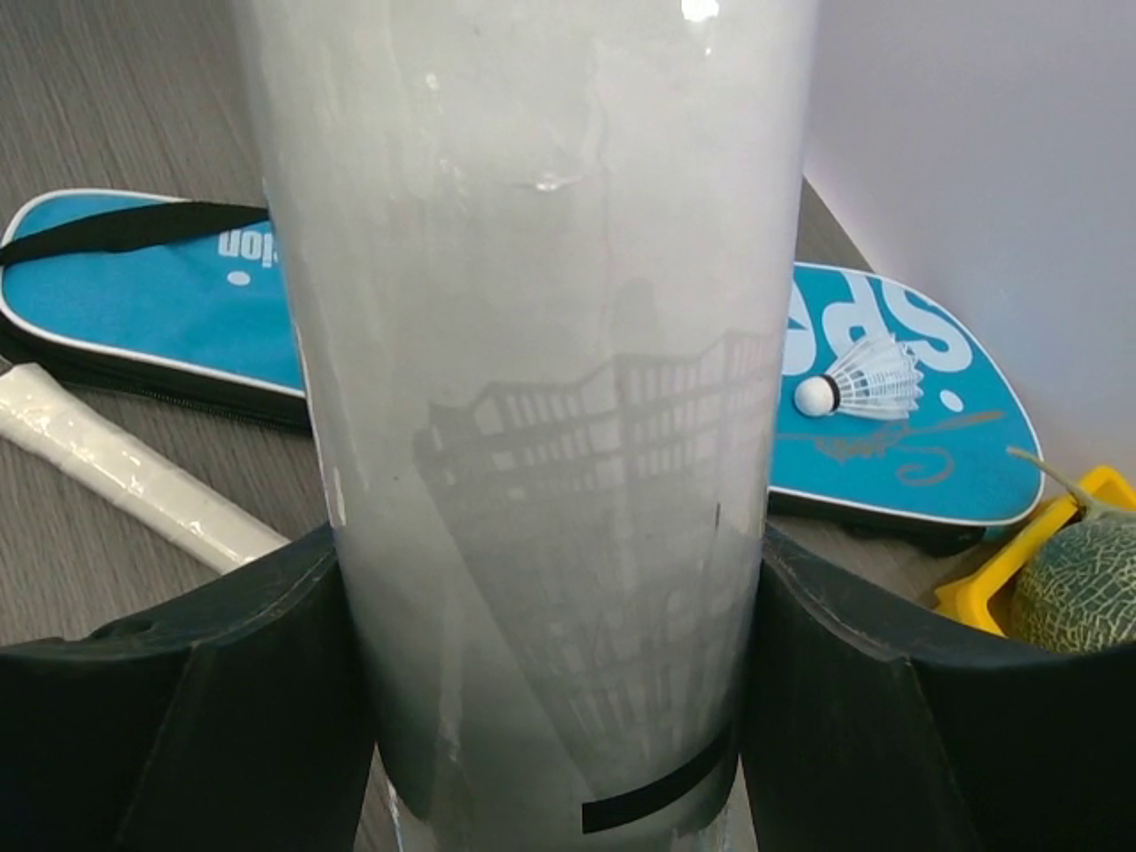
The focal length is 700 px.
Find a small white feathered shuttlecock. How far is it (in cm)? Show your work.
Position in the image: (870, 382)
Edge pixels: (812, 377), (922, 377)
Apparent size = 922 - 812 = 110 px
True size: about 7.1 cm
Distance = focal length * true size / apparent size = 700 * 7.1 / 110 = 45.2 cm
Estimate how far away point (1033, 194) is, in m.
0.55
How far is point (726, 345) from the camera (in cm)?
7.3
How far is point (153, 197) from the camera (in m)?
0.34
